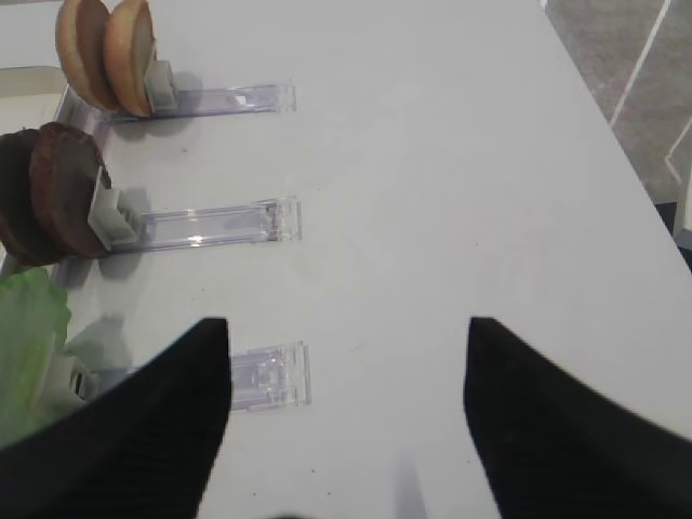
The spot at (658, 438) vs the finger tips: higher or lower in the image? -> The spot at (658, 438) is lower in the image.
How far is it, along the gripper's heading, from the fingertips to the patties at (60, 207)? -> About 20.4 cm.
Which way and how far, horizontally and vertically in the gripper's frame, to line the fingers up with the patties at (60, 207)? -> You'd move 17.3 cm left and 3.0 cm down.
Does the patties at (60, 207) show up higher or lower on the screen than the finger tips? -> The patties at (60, 207) is higher in the picture.
